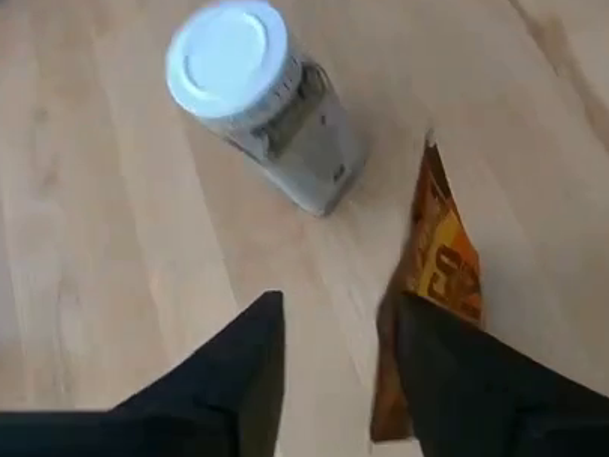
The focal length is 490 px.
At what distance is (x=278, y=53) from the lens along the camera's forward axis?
153 mm

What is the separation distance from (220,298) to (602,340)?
0.574ft

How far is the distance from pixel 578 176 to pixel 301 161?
0.124 m

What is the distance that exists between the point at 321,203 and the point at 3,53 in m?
0.291

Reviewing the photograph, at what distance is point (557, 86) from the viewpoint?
230 millimetres

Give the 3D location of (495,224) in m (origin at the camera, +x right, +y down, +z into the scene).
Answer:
(0.086, -0.002, 0.222)

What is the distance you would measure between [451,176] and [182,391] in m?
0.197

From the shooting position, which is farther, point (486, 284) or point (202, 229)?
point (202, 229)

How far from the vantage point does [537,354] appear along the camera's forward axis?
0.666 ft

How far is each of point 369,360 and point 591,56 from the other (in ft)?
0.574

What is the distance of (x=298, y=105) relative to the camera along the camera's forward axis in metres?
0.170

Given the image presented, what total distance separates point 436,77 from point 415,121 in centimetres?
2.5

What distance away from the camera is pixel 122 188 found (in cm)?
29.4

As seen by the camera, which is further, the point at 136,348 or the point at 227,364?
the point at 136,348

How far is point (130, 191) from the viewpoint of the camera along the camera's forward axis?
0.291m

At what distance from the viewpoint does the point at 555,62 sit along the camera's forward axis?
0.233m

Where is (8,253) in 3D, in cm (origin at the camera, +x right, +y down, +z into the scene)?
(-19.2, 1.6, 30.9)

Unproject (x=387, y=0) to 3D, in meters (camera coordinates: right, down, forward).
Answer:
(0.046, -0.126, 0.271)

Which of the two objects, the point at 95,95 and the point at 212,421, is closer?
the point at 212,421

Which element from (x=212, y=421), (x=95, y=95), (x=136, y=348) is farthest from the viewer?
(x=95, y=95)

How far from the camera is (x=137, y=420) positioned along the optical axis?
3.5 centimetres

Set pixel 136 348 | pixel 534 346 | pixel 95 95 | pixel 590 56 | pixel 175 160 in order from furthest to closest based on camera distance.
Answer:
pixel 95 95 > pixel 175 160 > pixel 136 348 > pixel 590 56 > pixel 534 346

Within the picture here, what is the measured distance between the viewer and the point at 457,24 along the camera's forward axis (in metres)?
0.253
